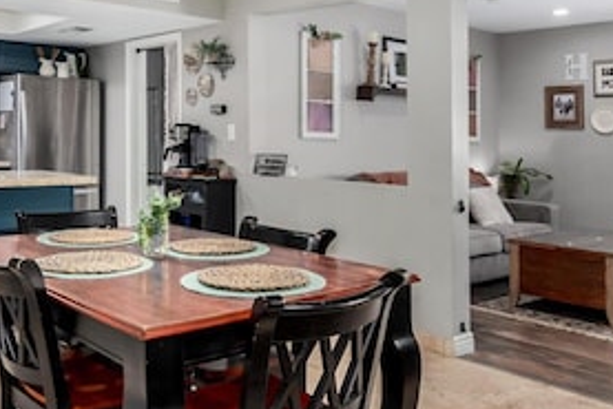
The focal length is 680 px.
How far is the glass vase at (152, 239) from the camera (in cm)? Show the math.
Edge pixels: (154, 217), (154, 258)
Physical size ≈ 14.4 cm
Size in pixels = 258 - 217 = 41 px
Depth = focal length * physical size / size in pixels = 680 * 14.4 / 41 = 238.8 cm
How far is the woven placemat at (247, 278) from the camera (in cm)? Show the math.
Edge pixels: (198, 280), (309, 275)
Physical size ≈ 32.0 cm
Size in pixels = sqrt((309 - 198)^2 + (280 - 275)^2) = 111 px
Depth = focal length * physical size / size in pixels = 680 * 32.0 / 111 = 196.0 cm
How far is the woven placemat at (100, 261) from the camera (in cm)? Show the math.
Edge pixels: (37, 263), (151, 263)
Physical size ≈ 36.0 cm
Size in pixels = 151 - 37 = 114 px
Depth = focal length * physical size / size in pixels = 680 * 36.0 / 114 = 214.7 cm
